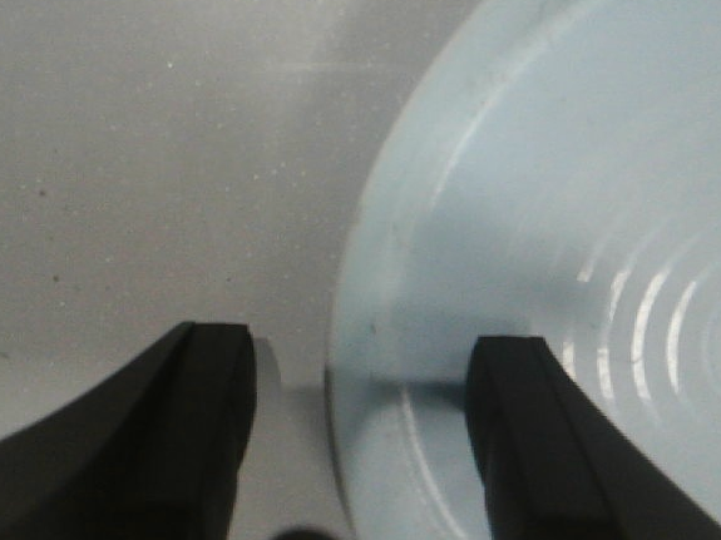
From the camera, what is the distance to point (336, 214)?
0.404 feet

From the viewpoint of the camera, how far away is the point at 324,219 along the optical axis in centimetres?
12.3

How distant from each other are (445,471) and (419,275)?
4.4cm

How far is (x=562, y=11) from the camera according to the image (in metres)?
0.11

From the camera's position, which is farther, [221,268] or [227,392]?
[221,268]

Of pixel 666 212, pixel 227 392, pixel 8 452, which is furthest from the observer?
pixel 666 212

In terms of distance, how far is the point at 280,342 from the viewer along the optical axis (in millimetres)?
130

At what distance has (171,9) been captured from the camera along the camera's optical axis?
11.3cm

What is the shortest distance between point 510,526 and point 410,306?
5.0cm

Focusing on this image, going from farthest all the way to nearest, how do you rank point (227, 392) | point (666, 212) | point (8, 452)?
point (666, 212)
point (227, 392)
point (8, 452)

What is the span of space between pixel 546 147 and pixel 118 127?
8.3 centimetres

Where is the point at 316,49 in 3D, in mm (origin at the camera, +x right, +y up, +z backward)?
(-8, 42, -115)

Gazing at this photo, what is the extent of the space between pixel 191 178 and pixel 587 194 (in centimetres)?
7.8

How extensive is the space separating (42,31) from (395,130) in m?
0.07

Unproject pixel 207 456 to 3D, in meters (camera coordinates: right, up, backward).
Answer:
(-0.020, -0.024, -0.082)

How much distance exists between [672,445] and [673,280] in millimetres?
37

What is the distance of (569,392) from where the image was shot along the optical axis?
9.7cm

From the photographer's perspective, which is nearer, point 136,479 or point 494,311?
point 136,479

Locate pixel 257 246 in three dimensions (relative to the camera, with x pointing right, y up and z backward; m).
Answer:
(-0.021, 0.005, -0.125)

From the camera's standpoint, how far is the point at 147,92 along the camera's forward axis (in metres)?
0.12

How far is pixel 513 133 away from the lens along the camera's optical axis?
4.59 inches

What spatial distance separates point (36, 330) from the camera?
13.0 centimetres

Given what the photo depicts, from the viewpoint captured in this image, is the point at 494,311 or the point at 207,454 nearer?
the point at 207,454
